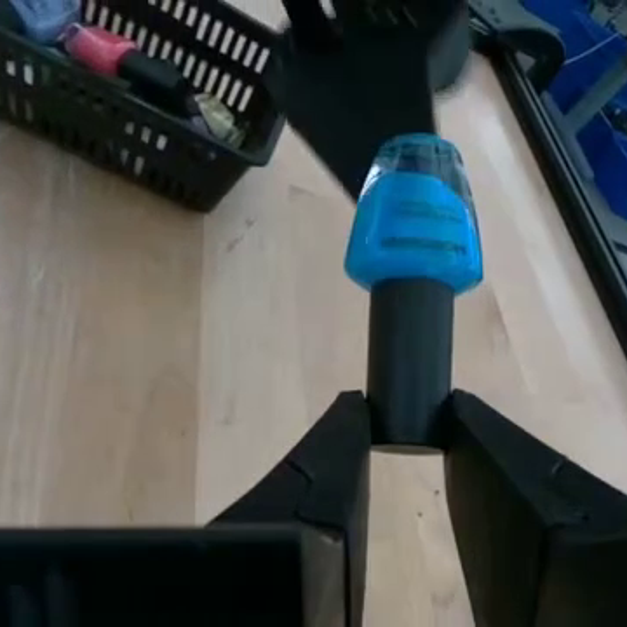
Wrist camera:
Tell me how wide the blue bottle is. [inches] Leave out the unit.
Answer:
0.9
